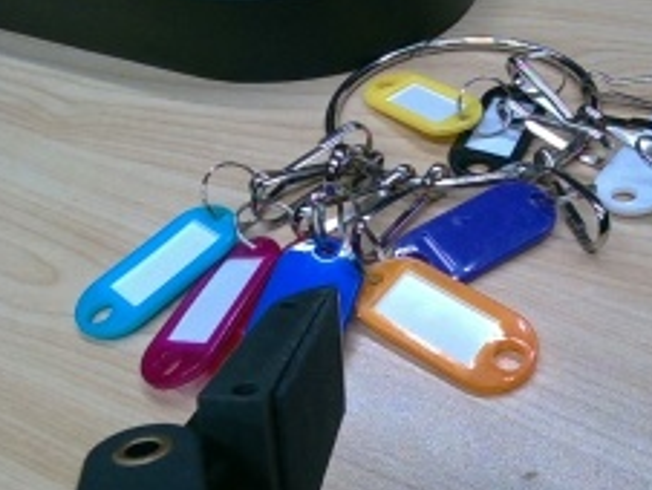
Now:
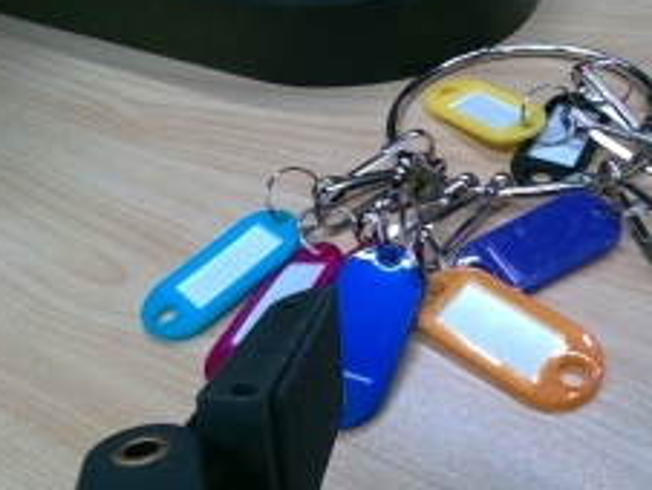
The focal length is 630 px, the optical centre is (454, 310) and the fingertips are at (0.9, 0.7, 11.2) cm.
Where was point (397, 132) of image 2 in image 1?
[335, 127]
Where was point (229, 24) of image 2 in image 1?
[162, 19]
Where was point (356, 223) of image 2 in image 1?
[293, 217]
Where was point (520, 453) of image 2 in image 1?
[457, 437]
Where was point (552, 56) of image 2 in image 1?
[488, 48]
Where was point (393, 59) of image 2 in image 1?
[333, 53]
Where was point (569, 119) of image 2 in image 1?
[505, 111]
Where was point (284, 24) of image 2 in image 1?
[218, 19]
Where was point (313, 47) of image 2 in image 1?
[249, 42]
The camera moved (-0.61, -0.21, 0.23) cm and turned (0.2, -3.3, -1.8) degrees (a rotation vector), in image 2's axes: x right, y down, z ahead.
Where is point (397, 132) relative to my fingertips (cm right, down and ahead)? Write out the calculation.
Match in image 1: (335, 127)
Lens distortion: small
With the camera's turn undone = (335, 127) rotated by (-0.2, 3.3, 1.8) degrees = (378, 128)
Disparity in x = 378 − 397 = -19 px
Pixels from centre = 378 − 454 = -76 px
Depth = (focal length × move right − pixels from centre × move ahead) ÷ disparity = (630 × (-0.61) − (-76) × 0.23) ÷ (-19) = (-384.3 − (-17.48)) ÷ (-19) = -366.82 ÷ (-19) = 19.3 cm
Right of the camera = (x − centre x) × depth ÷ focal length = (397 − 454) × 19.3 ÷ 630 = -1.7 cm
Down from the camera = (y − centre y) × depth ÷ focal length = (132 − 310) × 19.3 ÷ 630 = -5.5 cm
From the fingertips = (right, down, depth) − fingertips = (-1.7, -5.5, 19.3) − (0.9, 0.7, 11.2) = (-2.6, -6.2, 8.1) cm
If I closed now, would that point be between the fingertips? no
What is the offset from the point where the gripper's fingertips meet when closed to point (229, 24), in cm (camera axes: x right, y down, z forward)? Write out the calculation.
Match in image 1: (162, 19)
Lens distortion: small
With the camera's turn undone = (162, 19) rotated by (-0.2, 3.3, 1.8) degrees = (214, 20)
Disparity in x = 214 − 229 = -15 px
Pixels from centre = 214 − 454 = -240 px
Depth = (focal length × move right − pixels from centre × move ahead) ÷ disparity = (630 × (-0.61) − (-240) × 0.23) ÷ (-15) = (-384.3 − (-55.2)) ÷ (-15) = -329.1 ÷ (-15) = 21.9 cm
Right of the camera ≈ -7.9 cm
Down from the camera ≈ -10.1 cm
From the fingertips = (right, down, depth) − fingertips = (-7.9, -10.1, 21.9) − (0.9, 0.7, 11.2) = (-8.8, -10.8, 10.7) cm
If I closed now, would that point be between the fingertips? no
